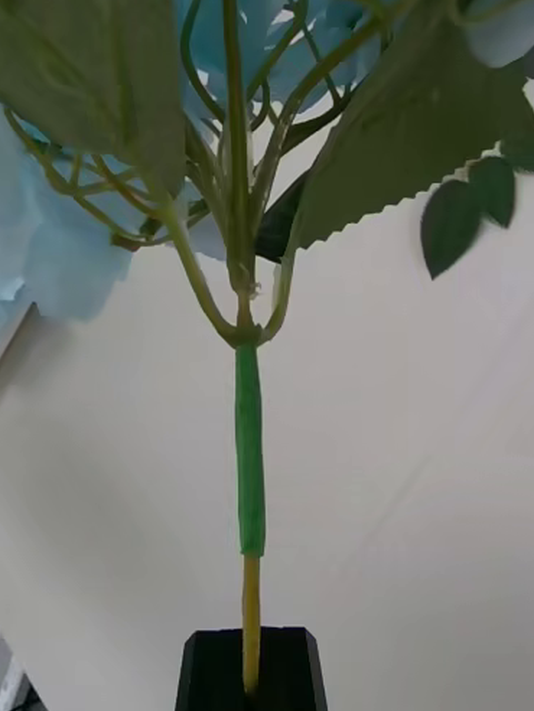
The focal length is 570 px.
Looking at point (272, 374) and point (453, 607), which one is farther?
point (272, 374)

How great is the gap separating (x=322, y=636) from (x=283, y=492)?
0.379 feet

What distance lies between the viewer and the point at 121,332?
60.1 cm

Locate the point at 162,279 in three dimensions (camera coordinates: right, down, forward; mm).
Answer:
(-109, -79, 586)

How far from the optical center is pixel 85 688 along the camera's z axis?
21.42 inches

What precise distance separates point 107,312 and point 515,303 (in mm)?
405

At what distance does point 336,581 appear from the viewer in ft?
1.461

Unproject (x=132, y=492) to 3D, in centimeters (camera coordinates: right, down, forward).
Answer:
(-13.5, 13.7, 55.8)

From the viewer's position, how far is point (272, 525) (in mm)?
480

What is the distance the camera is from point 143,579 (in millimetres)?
533

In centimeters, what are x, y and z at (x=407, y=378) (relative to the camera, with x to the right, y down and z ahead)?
(10.9, 1.8, 44.8)

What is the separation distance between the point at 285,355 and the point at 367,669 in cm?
25.6

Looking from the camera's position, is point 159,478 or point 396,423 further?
point 159,478

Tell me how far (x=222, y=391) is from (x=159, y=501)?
0.408ft

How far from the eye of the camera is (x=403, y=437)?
44.1 cm

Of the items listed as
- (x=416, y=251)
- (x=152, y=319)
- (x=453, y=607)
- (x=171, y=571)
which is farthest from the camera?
(x=152, y=319)

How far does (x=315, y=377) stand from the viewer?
48.5 centimetres

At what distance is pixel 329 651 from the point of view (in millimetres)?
438

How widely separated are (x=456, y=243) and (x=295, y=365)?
0.535 feet

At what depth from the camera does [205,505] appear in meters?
0.515

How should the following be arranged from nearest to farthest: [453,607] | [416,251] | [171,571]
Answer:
[453,607]
[416,251]
[171,571]

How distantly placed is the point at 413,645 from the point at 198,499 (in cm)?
21.5

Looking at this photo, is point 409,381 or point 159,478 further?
point 159,478
